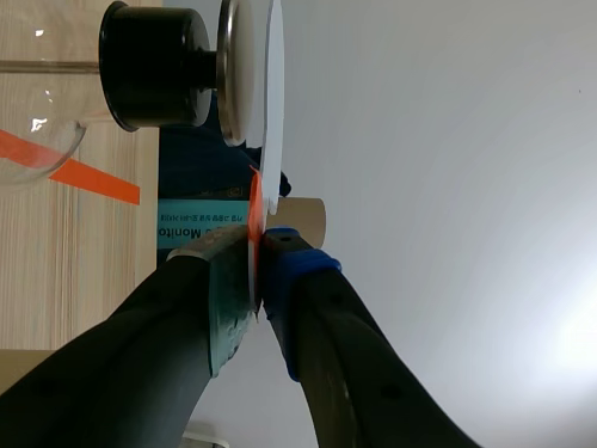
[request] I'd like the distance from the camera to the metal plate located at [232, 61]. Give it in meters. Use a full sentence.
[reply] The distance between the lens and the metal plate located at [232, 61] is 0.136 meters.
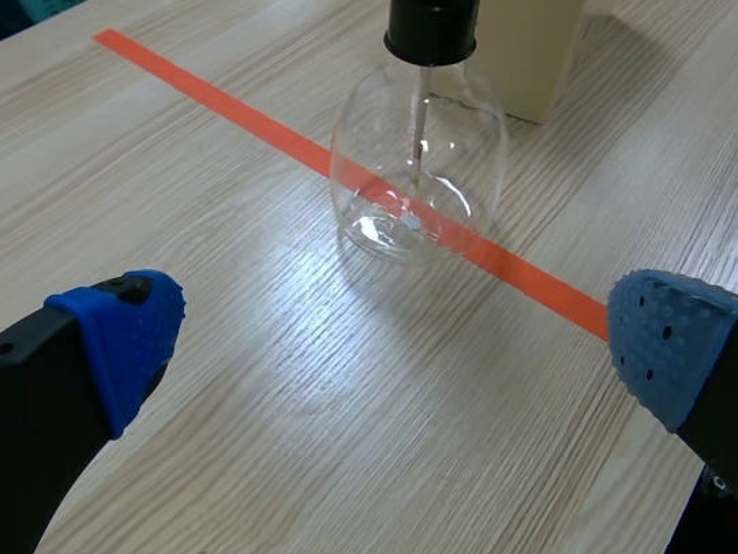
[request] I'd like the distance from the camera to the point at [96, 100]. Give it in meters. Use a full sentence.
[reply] The distance between the lens and the point at [96, 100] is 0.399 meters.
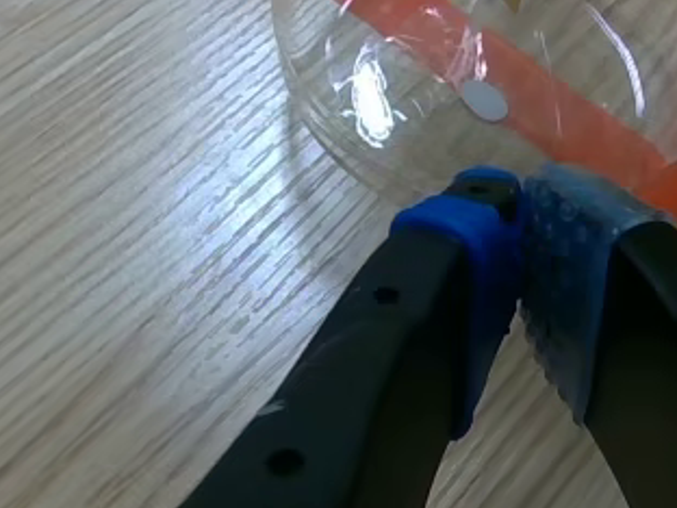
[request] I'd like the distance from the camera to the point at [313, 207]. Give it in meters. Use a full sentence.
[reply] The distance between the lens and the point at [313, 207] is 0.178 meters.
